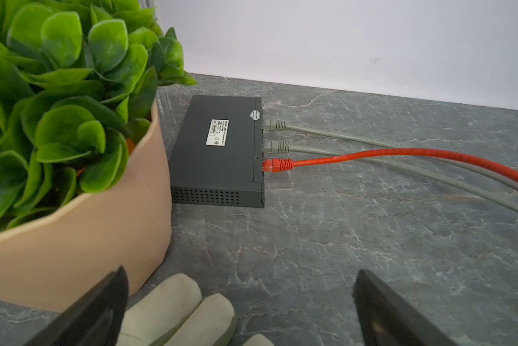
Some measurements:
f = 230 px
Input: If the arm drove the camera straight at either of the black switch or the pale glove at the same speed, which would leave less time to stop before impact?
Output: the pale glove
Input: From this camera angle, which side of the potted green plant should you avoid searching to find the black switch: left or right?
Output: left
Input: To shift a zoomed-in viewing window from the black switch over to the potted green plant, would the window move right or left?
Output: left
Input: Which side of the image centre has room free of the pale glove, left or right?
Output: right
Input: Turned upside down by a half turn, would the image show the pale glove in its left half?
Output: no
